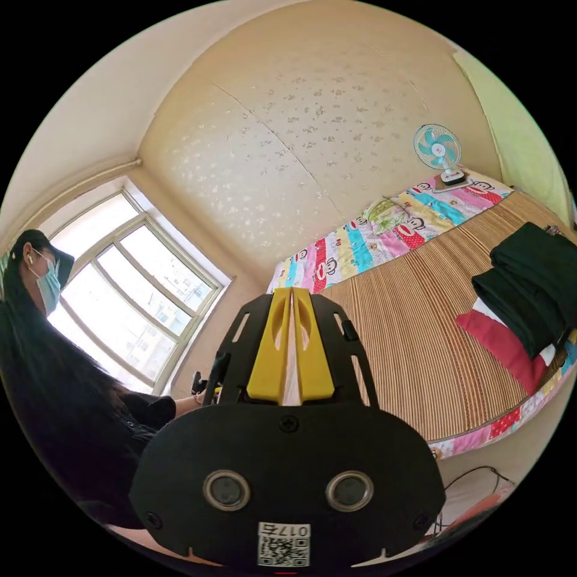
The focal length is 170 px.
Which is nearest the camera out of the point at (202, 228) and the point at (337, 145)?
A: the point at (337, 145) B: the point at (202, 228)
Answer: A
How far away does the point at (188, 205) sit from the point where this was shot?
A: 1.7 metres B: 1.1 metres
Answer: A
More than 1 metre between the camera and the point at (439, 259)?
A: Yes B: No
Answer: B
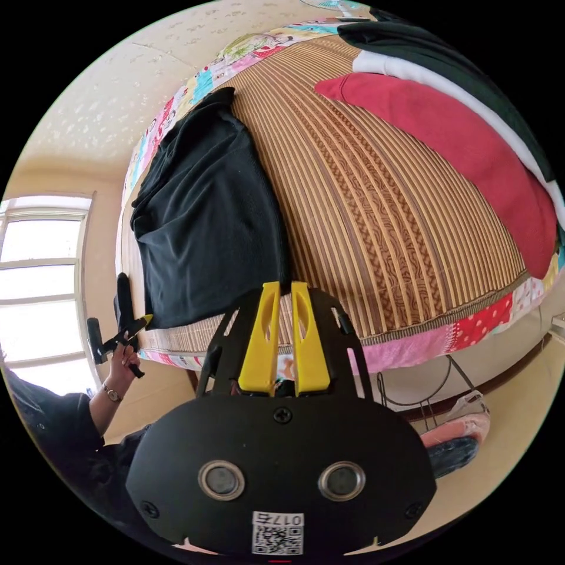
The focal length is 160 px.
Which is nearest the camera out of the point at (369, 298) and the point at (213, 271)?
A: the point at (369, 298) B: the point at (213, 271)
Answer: A
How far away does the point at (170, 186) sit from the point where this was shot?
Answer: 0.3 metres
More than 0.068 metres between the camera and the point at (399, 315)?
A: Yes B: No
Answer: A
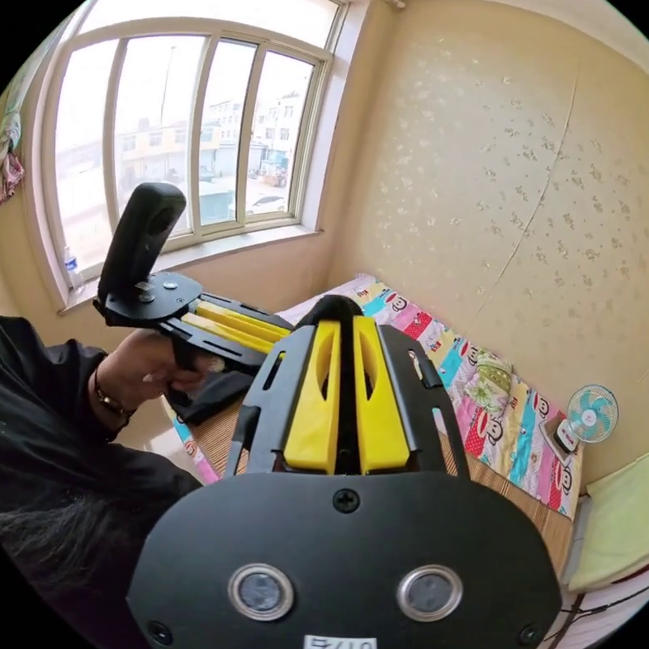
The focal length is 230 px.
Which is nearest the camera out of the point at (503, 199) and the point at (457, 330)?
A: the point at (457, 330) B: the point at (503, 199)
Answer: B
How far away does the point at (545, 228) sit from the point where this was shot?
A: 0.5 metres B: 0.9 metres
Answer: B
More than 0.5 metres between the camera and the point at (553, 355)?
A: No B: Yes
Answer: B
